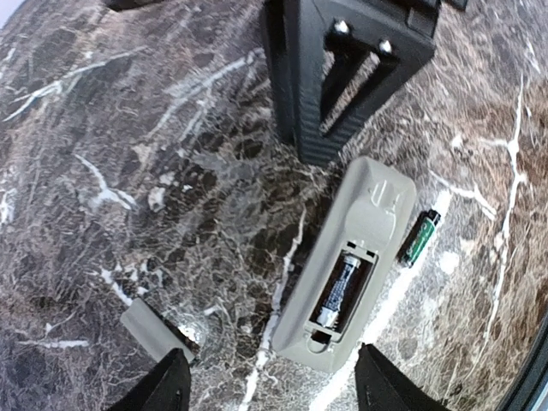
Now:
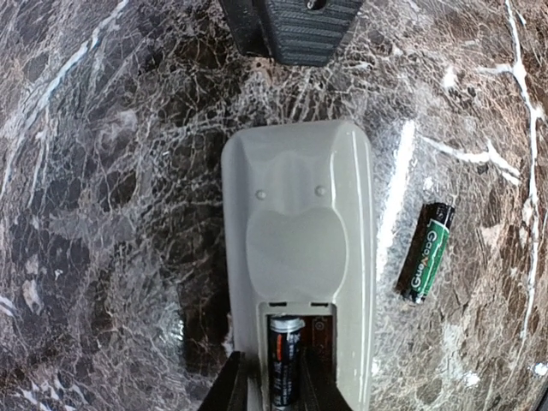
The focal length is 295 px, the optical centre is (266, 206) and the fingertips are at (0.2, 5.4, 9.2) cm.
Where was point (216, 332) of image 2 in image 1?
[283, 248]
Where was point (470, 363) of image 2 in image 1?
[440, 337]
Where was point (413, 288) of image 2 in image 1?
[407, 254]
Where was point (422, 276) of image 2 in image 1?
[414, 248]
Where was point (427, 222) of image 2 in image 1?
[423, 219]
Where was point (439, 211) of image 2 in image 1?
[431, 213]
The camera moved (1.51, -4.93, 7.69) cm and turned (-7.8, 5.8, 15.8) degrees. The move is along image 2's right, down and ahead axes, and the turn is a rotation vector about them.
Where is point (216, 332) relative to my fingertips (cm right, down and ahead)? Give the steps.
In image 1: (283, 248)
Lens distortion: too large to triangulate
Depth by eye ≈ 10.8 cm
Right of the camera ≈ -2.0 cm
Down from the camera ≈ 5.0 cm
From the fingertips = (right, down, depth) - fingertips = (-2.0, 5.0, 10.8) - (0.2, 5.4, 9.2) = (-2.2, -0.4, 1.6) cm
Between the fingers? no
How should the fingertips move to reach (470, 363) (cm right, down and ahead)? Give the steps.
In image 1: (440, 337)
Lens distortion: too large to triangulate
Depth by eye ≈ 11.5 cm
Right of the camera ≈ 10.9 cm
Down from the camera ≈ 8.4 cm
From the fingertips = (right, down, depth) - fingertips = (10.9, 8.4, 11.5) - (0.2, 5.4, 9.2) = (10.7, 3.0, 2.3) cm
Between the fingers? no
